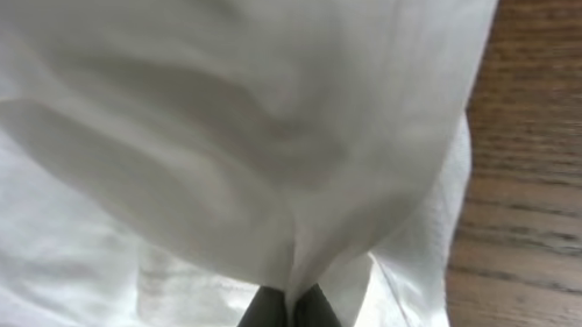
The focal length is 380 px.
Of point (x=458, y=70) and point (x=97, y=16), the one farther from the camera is point (x=97, y=16).
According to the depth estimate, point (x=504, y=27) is 8.8 centimetres from the camera.
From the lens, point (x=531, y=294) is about 10.0 centimetres away.
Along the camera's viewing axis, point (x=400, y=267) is 11.0 centimetres out.
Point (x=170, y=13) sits 11.4 centimetres from the camera.
